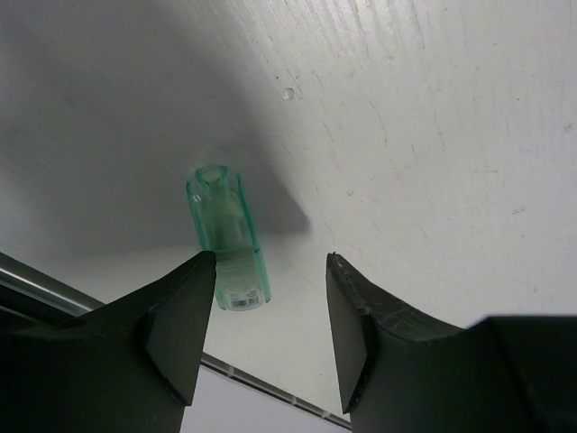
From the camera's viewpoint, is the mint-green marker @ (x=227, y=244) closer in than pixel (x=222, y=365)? Yes
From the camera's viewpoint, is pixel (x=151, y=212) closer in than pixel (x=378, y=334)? No
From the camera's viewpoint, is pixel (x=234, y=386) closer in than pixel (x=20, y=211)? No
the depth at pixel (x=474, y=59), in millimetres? 122
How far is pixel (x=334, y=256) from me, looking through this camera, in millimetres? 137
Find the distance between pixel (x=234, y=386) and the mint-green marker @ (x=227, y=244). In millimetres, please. 169
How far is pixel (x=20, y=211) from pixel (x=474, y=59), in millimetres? 174
